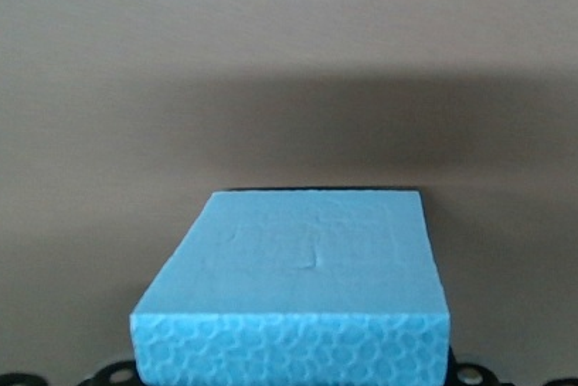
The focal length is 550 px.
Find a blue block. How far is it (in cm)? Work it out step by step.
Location: (291, 287)
Opposite edges: (146, 290), (442, 290)
Size in pixels = 442 - 146 = 296 px
Real size ~ 5.9 cm
Distance = focal length * real size / size in pixels = 550 * 5.9 / 296 = 11.0 cm
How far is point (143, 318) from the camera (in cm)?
10.1
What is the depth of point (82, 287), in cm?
16.8
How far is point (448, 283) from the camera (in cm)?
17.3
